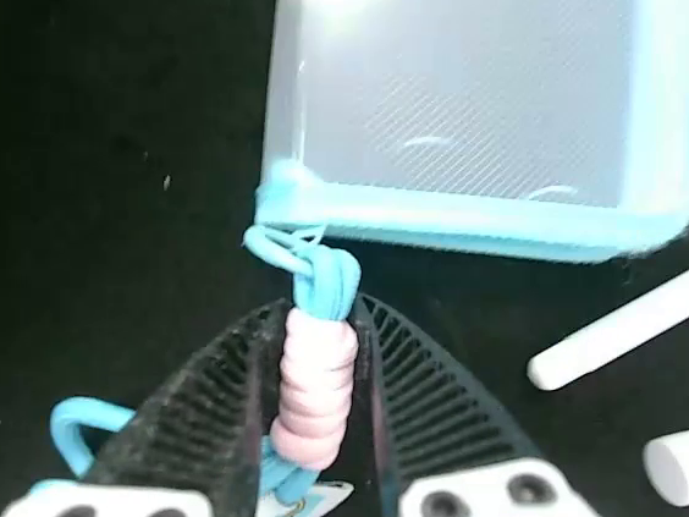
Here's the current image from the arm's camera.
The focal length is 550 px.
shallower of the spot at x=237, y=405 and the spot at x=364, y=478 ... spot at x=237, y=405
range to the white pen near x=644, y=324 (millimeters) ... 175
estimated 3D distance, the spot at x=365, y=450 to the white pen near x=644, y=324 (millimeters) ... 97
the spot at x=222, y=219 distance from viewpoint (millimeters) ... 167
